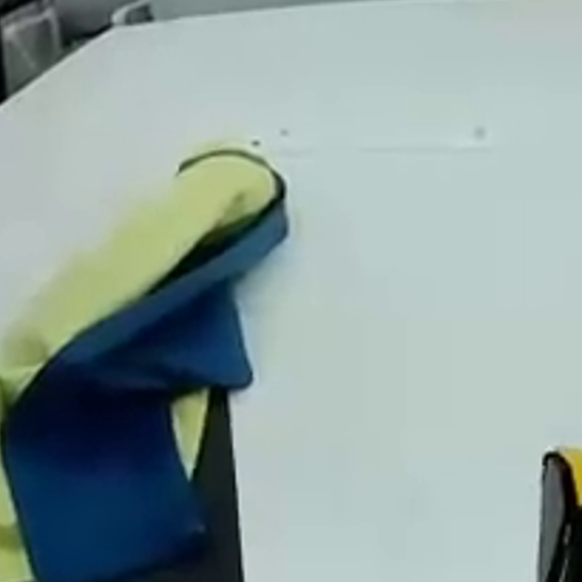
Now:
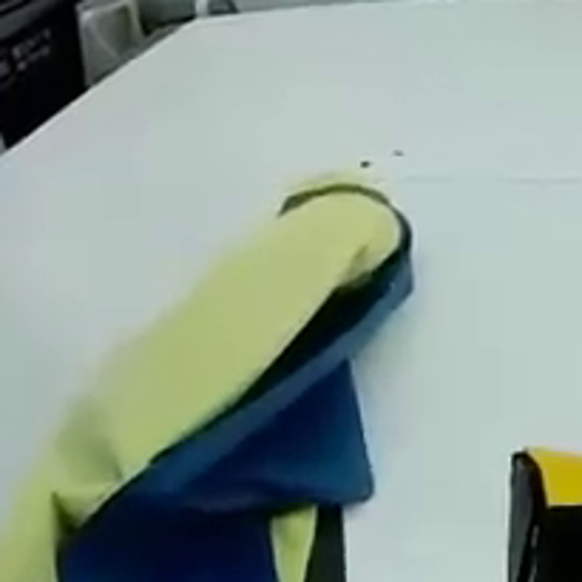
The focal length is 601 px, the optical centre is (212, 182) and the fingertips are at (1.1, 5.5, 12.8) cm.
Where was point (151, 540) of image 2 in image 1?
[75, 415]
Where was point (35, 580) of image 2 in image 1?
out of view
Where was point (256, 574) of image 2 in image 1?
[159, 441]
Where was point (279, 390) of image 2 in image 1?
[168, 293]
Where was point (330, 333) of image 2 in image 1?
[210, 254]
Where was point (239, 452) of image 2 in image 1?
[139, 339]
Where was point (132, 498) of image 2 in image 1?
[54, 372]
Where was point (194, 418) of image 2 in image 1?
[102, 310]
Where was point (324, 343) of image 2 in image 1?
[204, 260]
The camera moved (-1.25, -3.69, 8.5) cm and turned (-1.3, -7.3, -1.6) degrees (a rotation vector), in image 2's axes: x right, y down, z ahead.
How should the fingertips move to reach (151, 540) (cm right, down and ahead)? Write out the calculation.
In image 1: (75, 415)
Lens distortion: too large to triangulate
Depth ≈ 22.1 cm
Right of the camera ≈ -2.6 cm
Down from the camera ≈ 15.2 cm
From the fingertips = (right, down, depth) - fingertips = (-2.6, 15.2, 22.1) - (1.1, 5.5, 12.8) = (-3.7, 9.7, 9.3) cm
Between the fingers? no
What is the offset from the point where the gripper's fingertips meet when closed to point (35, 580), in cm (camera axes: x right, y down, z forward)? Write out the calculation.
In image 1: out of view, so can't triangulate
Depth ≈ 20.7 cm
Right of the camera ≈ -7.5 cm
Down from the camera ≈ 17.0 cm
From the fingertips = (right, down, depth) - fingertips = (-7.5, 17.0, 20.7) - (1.1, 5.5, 12.8) = (-8.6, 11.5, 7.9) cm
Between the fingers? no
